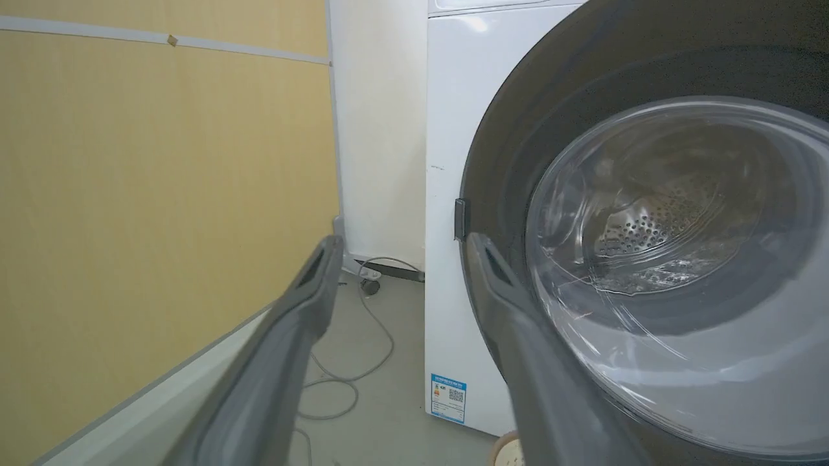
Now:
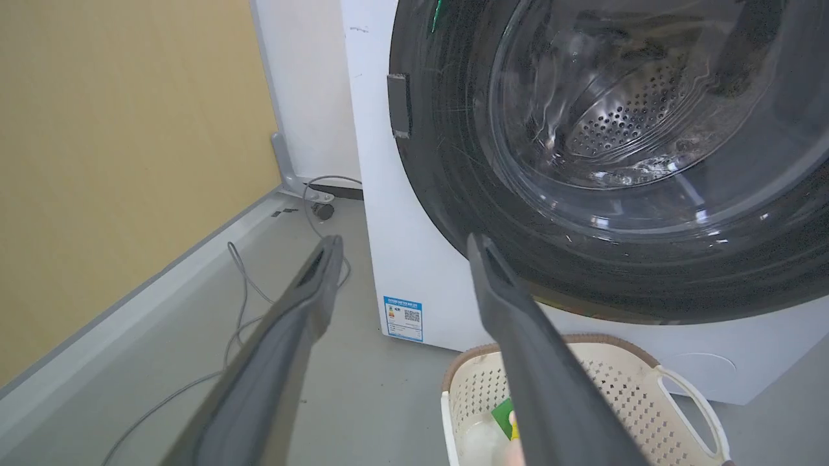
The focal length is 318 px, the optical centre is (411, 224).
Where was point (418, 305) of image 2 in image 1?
[463, 385]
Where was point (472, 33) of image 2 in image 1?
[519, 176]
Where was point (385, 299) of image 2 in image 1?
[432, 376]
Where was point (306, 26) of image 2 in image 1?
[375, 135]
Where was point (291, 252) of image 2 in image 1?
[341, 323]
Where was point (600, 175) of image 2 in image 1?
[623, 277]
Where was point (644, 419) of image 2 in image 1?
out of view
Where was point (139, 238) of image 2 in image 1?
[221, 301]
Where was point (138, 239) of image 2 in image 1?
[220, 302]
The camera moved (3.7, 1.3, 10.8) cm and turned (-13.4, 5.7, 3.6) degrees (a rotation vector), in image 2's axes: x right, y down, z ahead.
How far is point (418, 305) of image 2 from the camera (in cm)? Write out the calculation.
Same point in image 1: (463, 385)
Lens distortion: small
Corrected for the turn = (463, 385) rotated by (13.4, -5.7, -3.6) degrees = (435, 297)
Disparity in x = 435 - 418 = 17 px
Pixels from centre = 435 - 411 = 24 px
Depth = (focal length × move right - pixels from centre × move ahead) / disparity = (318 × 3.7 - 24 × 10.8) / 17 = (1176.6 - 259.2) / 17 = 917.4 / 17 = 54.0 cm
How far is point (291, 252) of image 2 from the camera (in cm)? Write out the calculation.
Same point in image 1: (341, 323)
Lens distortion: small
Corrected for the turn = (341, 323) rotated by (13.4, -5.7, -3.6) degrees = (315, 252)
Disparity in x = 315 - 291 = 24 px
Pixels from centre = 315 - 411 = -96 px
Depth = (focal length × move right - pixels from centre × move ahead) / disparity = (318 × 3.7 - (-96) × 10.8) / 24 = (1176.6 - (-1036.8)) / 24 = 2213.4 / 24 = 92.2 cm
